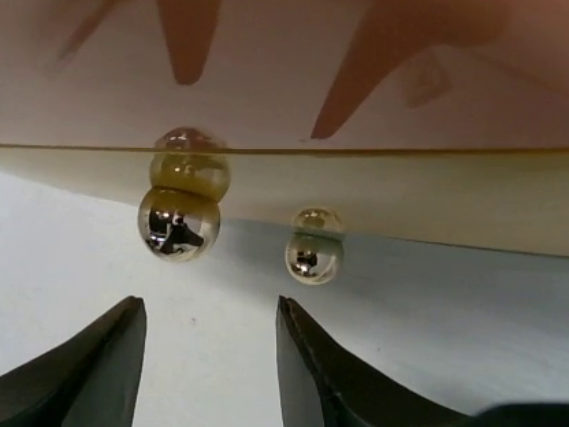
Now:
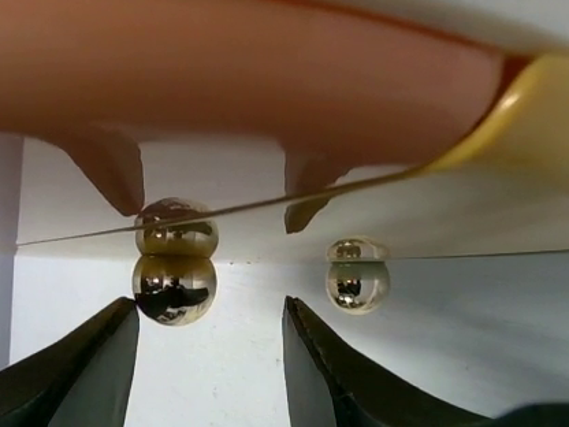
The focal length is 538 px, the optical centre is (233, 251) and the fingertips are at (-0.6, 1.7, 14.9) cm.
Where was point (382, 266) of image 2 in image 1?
[339, 244]
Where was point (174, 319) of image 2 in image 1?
[173, 253]
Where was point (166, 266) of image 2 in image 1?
[178, 202]
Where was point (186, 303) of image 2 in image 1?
[187, 242]
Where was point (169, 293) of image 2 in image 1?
[174, 230]
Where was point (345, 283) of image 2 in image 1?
[305, 254]
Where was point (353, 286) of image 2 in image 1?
[312, 257]
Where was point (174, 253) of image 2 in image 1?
[188, 191]
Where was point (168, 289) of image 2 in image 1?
[174, 226]
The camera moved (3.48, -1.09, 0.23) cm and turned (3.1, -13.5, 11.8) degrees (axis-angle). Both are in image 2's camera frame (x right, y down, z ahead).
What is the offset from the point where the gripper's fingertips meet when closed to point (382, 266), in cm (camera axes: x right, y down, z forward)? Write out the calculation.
Same point in image 1: (339, 244)
Lens distortion: small
Corrected for the turn = (339, 244) rotated by (-3.1, 13.5, -11.8) degrees = (478, 237)
Parallax in x = 478 − 382 = 96 px
Pixels from centre = 478 − 233 = 245 px
Depth = (focal length × move right − pixels from centre × move ahead) / parallax = (538 × 3.48 − 245 × 0.23) / 96 = (1872.24 − 56.35) / 96 = 1815.89 / 96 = 18.9 cm
Right of the camera = (x − centre x) × depth / focal length = (382 − 233) × 18.9 / 538 = 5.2 cm
Down from the camera = (y − centre y) × depth / focal length = (266 − 251) × 18.9 / 538 = 0.5 cm
From the fingertips = (right, down, depth) − fingertips = (5.2, 0.5, 18.9) − (-0.6, 1.7, 14.9) = (5.8, -1.2, 4.0) cm
Would closing now pinch that exact spot? no
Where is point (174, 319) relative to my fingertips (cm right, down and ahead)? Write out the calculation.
Same point in image 1: (173, 253)
Lens distortion: small
Corrected for the turn = (173, 253) rotated by (-3.1, 13.5, -11.8) degrees = (304, 281)
Parallax in x = 304 − 174 = 130 px
Pixels from centre = 304 − 233 = 71 px
Depth = (focal length × move right − pixels from centre × move ahead) / parallax = (538 × 3.48 − 71 × 0.23) / 130 = (1872.24 − 16.33) / 130 = 1855.91 / 130 = 14.3 cm
Right of the camera = (x − centre x) × depth / focal length = (174 − 233) × 14.3 / 538 = -1.6 cm
Down from the camera = (y − centre y) × depth / focal length = (319 − 251) × 14.3 / 538 = 1.8 cm
From the fingertips = (right, down, depth) − fingertips = (-1.6, 1.8, 14.3) − (-0.6, 1.7, 14.9) = (-1.0, 0.1, -0.6) cm
Would closing now pinch that exact spot? yes
